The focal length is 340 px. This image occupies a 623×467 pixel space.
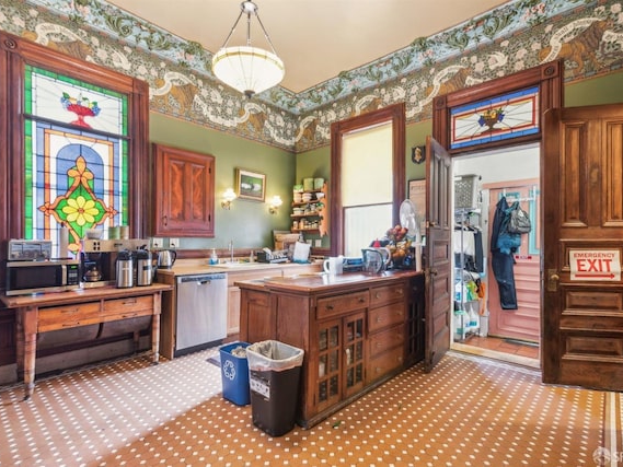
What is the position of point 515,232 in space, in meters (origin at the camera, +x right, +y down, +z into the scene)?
(2.56, -0.01, 4.27)

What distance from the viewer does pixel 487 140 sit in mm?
3661

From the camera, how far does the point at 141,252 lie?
3475mm

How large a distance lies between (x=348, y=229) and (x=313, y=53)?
237 centimetres

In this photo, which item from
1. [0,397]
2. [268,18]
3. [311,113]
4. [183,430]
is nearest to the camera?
[183,430]

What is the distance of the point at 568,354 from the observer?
9.38ft

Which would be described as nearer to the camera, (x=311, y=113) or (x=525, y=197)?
(x=525, y=197)

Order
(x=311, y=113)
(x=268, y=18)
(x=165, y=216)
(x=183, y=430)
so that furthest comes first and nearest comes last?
(x=311, y=113) > (x=165, y=216) > (x=268, y=18) > (x=183, y=430)

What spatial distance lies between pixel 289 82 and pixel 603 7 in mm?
3449

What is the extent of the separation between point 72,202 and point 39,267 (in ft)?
2.97

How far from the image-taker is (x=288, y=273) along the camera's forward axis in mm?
4622

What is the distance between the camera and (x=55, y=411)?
2516 mm

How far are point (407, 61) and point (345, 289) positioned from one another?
3159mm

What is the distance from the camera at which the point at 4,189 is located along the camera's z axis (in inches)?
122

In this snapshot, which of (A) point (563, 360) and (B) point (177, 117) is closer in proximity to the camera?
(A) point (563, 360)

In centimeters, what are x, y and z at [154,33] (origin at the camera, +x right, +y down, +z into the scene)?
(-172, -220, 379)

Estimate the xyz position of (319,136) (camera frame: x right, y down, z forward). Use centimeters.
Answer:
(12, -153, 539)

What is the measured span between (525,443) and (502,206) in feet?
9.84

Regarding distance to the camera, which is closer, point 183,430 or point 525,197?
point 183,430

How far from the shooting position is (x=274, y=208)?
5.44 m

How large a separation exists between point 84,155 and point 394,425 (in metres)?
3.90

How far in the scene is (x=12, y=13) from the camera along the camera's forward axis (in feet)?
10.3

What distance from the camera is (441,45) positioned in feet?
12.7
